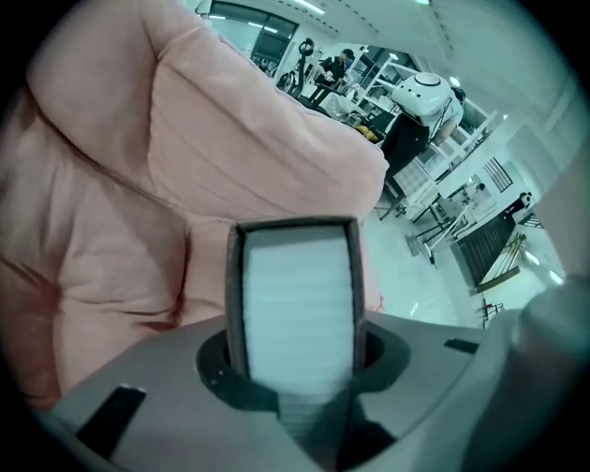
**Let me know the depth of the spot at pixel [388, 276]. (Unit: centimeters) Tell me briefly.**
Estimated at 97.2 centimeters.

**Let me know the depth of the spot at pixel [208, 164]. (Unit: centimeters) Tell me briefly.**
Estimated at 12.0 centimeters.

**Let me know the depth of the spot at pixel [300, 142]. (Unit: centimeters) Tell me briefly.**
Estimated at 13.5 centimeters.

